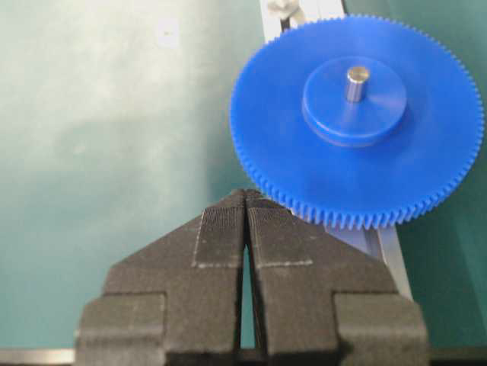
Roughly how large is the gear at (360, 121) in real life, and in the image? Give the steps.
Real span ≈ 14.6 cm
Edges: (234, 145), (480, 100)
Span in pixels = √((480 − 234)² + (145 − 100)²) = 250 px
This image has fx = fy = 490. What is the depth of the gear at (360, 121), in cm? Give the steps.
Depth = focal length × real span ÷ span in pixels = 490 × 14.6 ÷ 250 = 28.6 cm
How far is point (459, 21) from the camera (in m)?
0.385
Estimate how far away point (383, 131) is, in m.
0.274
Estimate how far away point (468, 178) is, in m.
0.324
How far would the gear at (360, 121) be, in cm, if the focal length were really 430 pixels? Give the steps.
Depth = focal length × real span ÷ span in pixels = 430 × 14.6 ÷ 250 = 25.1 cm
